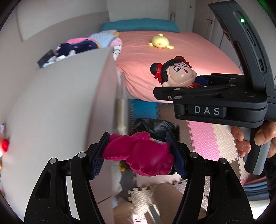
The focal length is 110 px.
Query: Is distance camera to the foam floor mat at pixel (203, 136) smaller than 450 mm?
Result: no
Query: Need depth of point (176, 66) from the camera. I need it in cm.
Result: 13 cm
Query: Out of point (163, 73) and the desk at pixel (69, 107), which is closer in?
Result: point (163, 73)
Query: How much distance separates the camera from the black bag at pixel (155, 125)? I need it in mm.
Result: 746 mm
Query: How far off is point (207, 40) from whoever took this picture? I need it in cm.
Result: 177 cm
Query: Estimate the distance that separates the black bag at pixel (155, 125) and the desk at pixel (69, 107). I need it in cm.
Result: 63 cm
